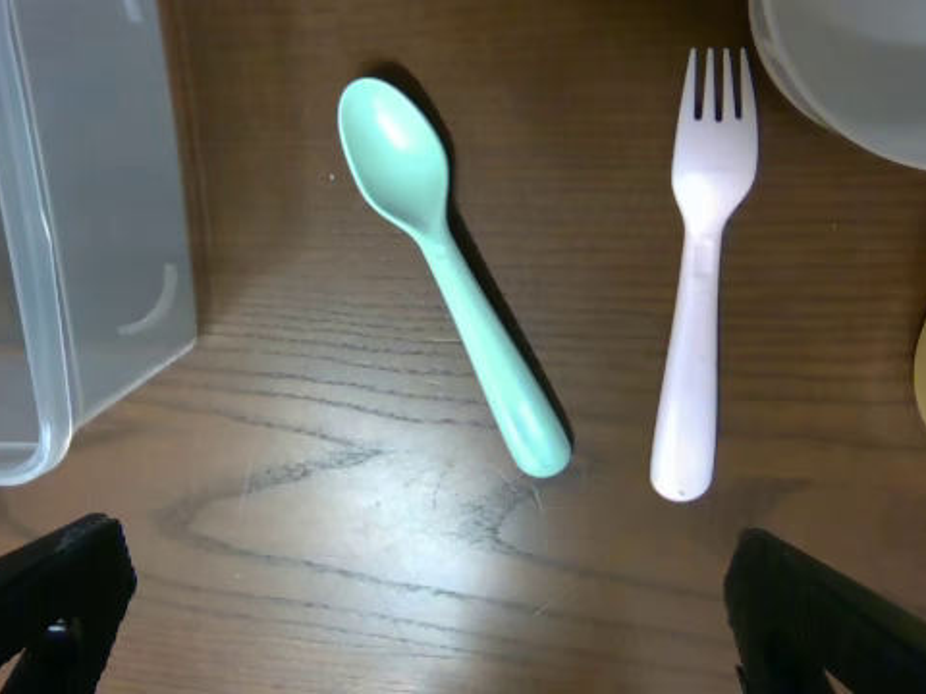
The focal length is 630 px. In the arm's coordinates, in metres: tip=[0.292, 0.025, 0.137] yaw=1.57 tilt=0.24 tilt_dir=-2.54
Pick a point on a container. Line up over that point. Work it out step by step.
Container: at (10, 126)
Where the gripper would land: (473, 352)
Error right in the picture ≈ -0.101 m
Error up in the picture ≈ 0.072 m
Picture right, in the arm's axes = (cos(yaw), sin(yaw)) = (cos(1.57), sin(1.57)) = (0.001, 1.000)
Picture up, in the arm's axes = (-sin(yaw), cos(yaw)) = (-1.000, 0.001)
Move = error right · picture right + error up · picture up = -0.101 · (0.001, 1.000) + 0.072 · (-1.000, 0.001) = (-0.072, -0.101) m
Target = tip + move = (0.292, 0.025) + (-0.072, -0.101) = (0.220, -0.076) m
Length of the move = √((-0.072)² + (-0.101)²) = 0.124 m
Lined up to begin with (within 0.02 m)? 0.124 ≥ 0.02, so no
